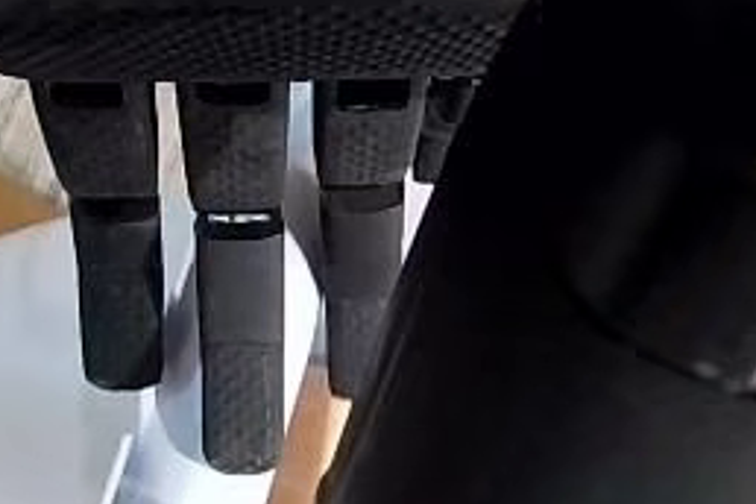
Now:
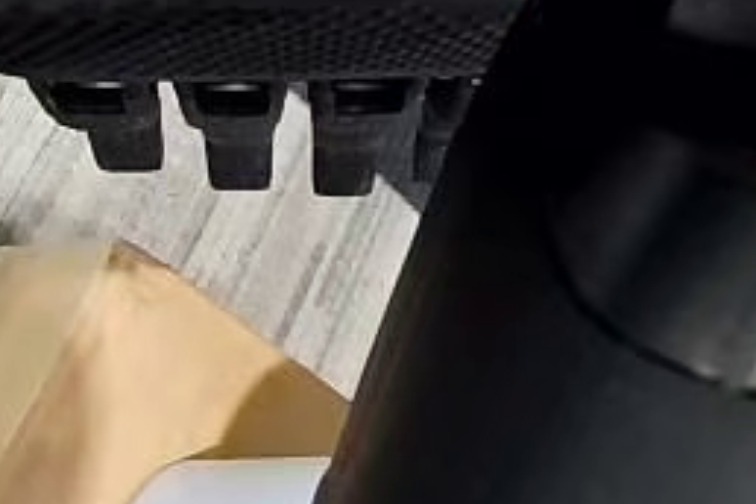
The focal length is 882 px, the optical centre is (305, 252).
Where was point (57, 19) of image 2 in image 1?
on the gripper
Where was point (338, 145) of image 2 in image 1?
on the gripper
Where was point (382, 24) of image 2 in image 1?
on the gripper
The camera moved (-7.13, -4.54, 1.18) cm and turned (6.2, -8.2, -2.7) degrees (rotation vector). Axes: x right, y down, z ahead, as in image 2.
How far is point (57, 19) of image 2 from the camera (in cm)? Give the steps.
In image 1: it moves with the camera, so can't triangulate
Depth ~ 8.2 cm
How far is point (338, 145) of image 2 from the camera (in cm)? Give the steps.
In image 1: it moves with the camera, so can't triangulate
Depth ~ 14.5 cm
